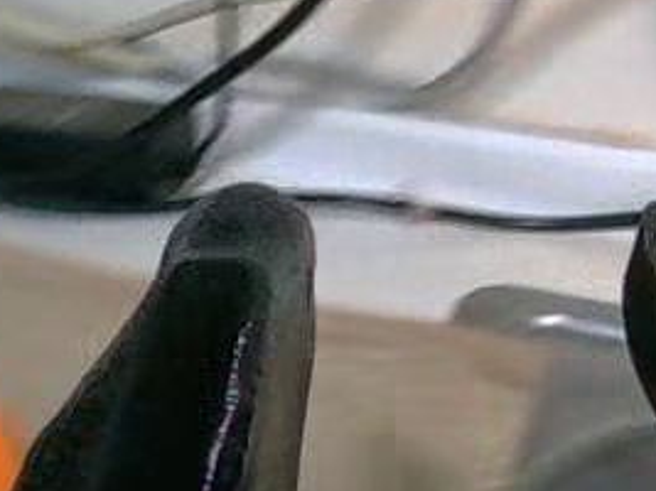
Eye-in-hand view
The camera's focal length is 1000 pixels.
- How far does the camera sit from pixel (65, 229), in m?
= 0.391
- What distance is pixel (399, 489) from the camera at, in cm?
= 24.0
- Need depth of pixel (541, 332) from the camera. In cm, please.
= 31.8
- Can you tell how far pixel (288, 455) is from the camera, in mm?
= 81
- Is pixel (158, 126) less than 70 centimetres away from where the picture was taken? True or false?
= True
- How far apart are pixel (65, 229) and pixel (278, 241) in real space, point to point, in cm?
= 32.0
